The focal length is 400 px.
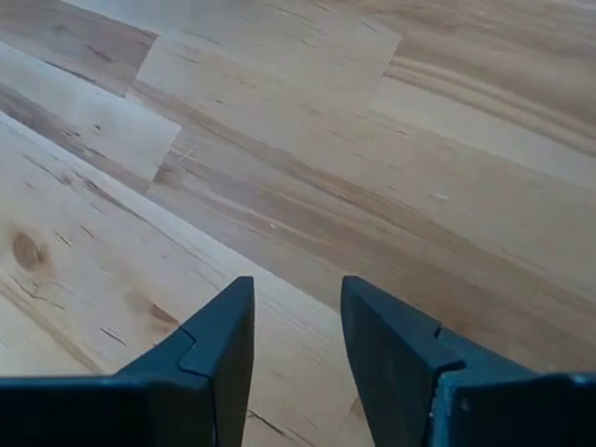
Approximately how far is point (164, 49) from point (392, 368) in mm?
228

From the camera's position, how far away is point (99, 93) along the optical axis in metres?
0.24

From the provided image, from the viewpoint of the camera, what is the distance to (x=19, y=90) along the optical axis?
26.4 centimetres

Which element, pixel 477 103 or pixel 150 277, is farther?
pixel 150 277

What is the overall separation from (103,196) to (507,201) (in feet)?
0.67

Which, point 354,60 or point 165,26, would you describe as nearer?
point 354,60

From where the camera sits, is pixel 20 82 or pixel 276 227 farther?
pixel 20 82

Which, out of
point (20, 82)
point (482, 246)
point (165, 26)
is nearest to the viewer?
point (482, 246)

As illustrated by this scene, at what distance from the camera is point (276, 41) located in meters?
0.21

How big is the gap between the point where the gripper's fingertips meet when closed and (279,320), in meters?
0.08

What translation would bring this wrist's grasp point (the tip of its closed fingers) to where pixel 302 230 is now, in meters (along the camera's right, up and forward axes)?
(0.000, 0.016, 0.079)

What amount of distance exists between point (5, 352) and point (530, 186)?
0.931 ft

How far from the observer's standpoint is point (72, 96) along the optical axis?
24.8 centimetres

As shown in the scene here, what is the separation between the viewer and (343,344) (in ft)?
0.57

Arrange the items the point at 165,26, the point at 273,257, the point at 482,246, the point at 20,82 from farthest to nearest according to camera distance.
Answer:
the point at 20,82
the point at 165,26
the point at 273,257
the point at 482,246

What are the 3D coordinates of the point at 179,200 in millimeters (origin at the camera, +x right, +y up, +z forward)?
(-63, 12, 210)

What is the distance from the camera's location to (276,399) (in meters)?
0.18

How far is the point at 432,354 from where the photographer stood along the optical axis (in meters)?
0.07

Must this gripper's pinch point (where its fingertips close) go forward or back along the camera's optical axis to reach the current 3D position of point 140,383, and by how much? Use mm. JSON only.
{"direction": "back", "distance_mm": 75}

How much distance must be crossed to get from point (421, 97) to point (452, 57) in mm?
22

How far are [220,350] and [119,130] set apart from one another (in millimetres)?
205

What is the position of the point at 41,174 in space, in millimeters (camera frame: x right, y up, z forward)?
(-162, 31, 242)

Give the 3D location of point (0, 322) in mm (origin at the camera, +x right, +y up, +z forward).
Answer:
(-179, -60, 227)

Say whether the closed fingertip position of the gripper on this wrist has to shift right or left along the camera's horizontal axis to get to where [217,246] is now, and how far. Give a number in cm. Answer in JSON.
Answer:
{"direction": "left", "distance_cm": 4.2}

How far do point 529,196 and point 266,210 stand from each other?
0.11 meters

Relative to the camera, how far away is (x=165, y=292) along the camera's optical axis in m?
0.20

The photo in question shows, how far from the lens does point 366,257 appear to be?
0.18 metres
